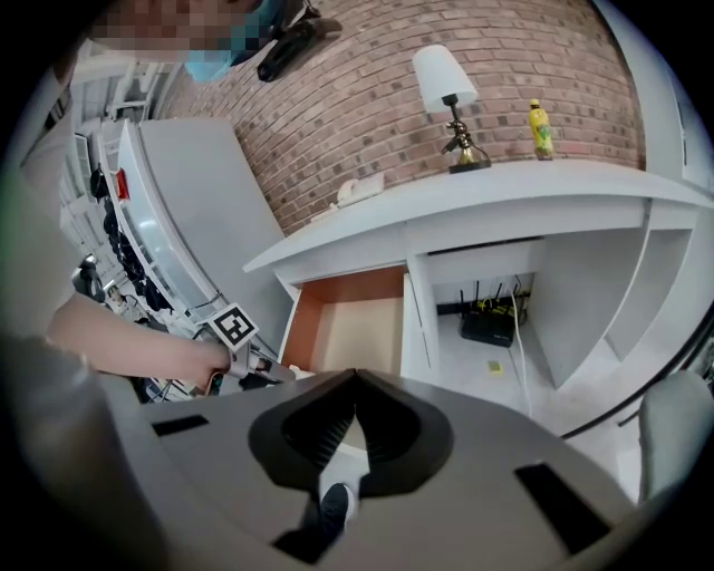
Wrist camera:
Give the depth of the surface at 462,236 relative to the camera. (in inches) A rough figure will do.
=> around 8 inches
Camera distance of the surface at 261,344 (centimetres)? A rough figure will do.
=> around 67 centimetres
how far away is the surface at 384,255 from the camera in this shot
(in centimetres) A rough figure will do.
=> around 27 centimetres
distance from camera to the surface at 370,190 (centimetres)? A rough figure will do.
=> around 53 centimetres
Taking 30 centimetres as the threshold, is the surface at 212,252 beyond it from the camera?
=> yes
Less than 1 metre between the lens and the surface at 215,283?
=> yes
